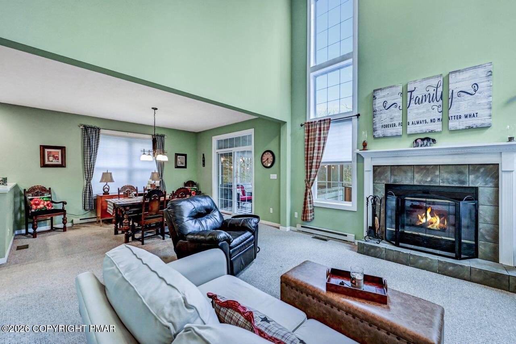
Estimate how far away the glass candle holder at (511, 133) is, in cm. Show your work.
Edges: (511, 124), (511, 141)
True size ≈ 20.7 cm
Size in the image = 141 − 124 = 17 px
Focal length ≈ 200 px
Distance = focal length × true size / size in the image = 200 × 20.7 / 17 = 243.5 cm
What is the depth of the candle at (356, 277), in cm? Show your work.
Edges: (357, 266), (357, 288)
True size ≈ 17.7 cm
Size in the image = 288 − 266 = 22 px
Distance = focal length × true size / size in the image = 200 × 17.7 / 22 = 160.9 cm
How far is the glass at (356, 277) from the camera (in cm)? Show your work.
Edges: (356, 266), (356, 288)
True size ≈ 17.6 cm
Size in the image = 288 − 266 = 22 px
Distance = focal length × true size / size in the image = 200 × 17.6 / 22 = 160.0 cm
